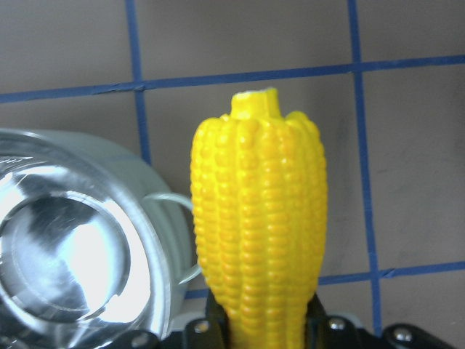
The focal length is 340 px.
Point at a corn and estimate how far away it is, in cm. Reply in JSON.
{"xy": [258, 219], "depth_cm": 10.7}
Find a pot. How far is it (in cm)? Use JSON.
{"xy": [73, 248], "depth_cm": 34.7}
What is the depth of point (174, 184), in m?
0.374
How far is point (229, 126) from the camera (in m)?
0.110
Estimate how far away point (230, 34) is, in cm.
37.6
